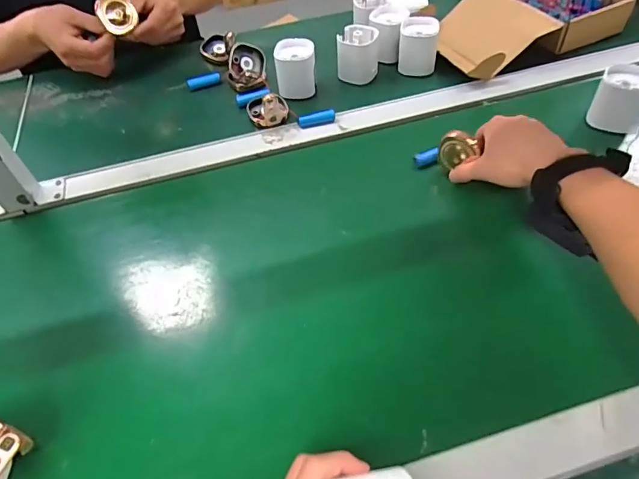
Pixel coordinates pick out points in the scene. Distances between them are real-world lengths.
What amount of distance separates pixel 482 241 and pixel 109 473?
0.416 meters

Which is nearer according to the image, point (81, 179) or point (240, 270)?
point (240, 270)

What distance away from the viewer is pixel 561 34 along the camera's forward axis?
26.88 inches

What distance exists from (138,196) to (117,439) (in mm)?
288

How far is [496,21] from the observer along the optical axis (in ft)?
2.337

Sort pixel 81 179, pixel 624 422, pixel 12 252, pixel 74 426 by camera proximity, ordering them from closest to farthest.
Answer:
1. pixel 624 422
2. pixel 74 426
3. pixel 12 252
4. pixel 81 179

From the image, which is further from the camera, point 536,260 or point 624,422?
point 536,260

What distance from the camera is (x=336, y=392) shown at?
43.7cm

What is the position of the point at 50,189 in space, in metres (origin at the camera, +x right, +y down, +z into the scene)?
(-0.344, -0.064, 0.583)

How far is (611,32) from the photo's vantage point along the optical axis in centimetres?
71.7

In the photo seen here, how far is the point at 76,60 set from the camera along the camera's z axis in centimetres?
69.3

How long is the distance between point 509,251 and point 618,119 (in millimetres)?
280

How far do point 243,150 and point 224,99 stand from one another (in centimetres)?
16.3

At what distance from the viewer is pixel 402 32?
26.37 inches

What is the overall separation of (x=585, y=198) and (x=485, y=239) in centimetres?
13.8

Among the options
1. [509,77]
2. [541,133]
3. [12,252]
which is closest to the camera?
[541,133]

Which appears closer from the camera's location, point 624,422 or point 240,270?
point 624,422

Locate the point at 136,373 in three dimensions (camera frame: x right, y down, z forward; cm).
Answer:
(-17.1, 12.6, 42.5)

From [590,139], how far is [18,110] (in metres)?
0.849

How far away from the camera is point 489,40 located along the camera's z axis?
0.697m

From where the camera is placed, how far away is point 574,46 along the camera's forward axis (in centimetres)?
69.8

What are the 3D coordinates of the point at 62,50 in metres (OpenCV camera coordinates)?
(-0.391, -0.287, 0.690)

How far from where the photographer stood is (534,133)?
0.462 meters
